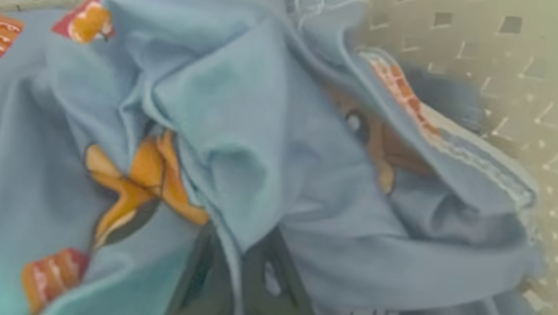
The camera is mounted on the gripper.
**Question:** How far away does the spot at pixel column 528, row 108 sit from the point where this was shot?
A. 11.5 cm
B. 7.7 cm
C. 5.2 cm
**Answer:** A

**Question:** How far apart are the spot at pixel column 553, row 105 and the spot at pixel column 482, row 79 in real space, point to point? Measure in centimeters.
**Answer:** 1.8 cm

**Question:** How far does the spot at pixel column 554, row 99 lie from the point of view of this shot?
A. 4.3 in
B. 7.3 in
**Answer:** A

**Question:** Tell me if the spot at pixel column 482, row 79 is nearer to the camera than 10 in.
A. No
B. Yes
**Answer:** B

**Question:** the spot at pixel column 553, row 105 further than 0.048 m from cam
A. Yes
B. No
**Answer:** A

